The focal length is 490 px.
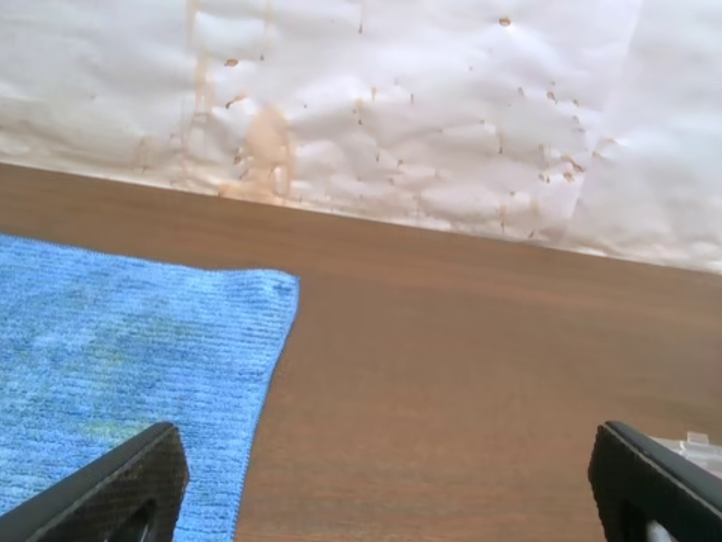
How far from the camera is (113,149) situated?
599 millimetres

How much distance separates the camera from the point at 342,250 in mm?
538

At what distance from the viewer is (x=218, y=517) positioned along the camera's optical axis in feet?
0.843

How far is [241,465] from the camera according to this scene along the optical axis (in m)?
0.285

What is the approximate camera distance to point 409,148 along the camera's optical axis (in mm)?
587

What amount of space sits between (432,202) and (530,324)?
0.217 meters

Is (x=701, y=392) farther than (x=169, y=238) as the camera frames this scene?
No

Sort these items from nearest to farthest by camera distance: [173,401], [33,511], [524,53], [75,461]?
[33,511], [75,461], [173,401], [524,53]

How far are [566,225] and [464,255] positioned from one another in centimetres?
15.7

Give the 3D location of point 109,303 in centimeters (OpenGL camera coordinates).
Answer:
(-20.1, -2.6, -39.6)

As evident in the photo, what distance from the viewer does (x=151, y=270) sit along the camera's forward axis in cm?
44.5

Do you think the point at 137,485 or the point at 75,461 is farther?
the point at 75,461

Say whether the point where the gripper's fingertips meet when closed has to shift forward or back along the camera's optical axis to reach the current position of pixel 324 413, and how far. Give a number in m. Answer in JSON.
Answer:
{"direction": "forward", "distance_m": 0.235}

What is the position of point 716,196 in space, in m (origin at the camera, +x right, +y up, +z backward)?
(0.453, 0.095, -0.602)

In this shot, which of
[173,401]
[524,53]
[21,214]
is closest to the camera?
[173,401]

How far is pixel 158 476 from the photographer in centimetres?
9.1

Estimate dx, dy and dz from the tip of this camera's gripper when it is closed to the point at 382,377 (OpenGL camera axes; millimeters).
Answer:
(14, -45, -276)

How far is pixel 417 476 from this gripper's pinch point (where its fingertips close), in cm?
22.3

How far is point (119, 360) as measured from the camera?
0.344m

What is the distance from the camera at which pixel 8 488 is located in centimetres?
25.3

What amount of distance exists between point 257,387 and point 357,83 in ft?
1.221

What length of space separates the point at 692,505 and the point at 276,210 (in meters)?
0.571

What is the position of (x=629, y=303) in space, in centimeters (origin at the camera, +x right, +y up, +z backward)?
(30.0, -3.6, -53.2)

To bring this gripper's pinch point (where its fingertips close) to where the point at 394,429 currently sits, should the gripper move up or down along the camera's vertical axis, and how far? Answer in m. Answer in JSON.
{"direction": "down", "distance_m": 0.071}

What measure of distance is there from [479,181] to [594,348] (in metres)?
0.250

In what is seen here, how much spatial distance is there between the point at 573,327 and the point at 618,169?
24.0cm

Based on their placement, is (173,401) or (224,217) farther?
(224,217)
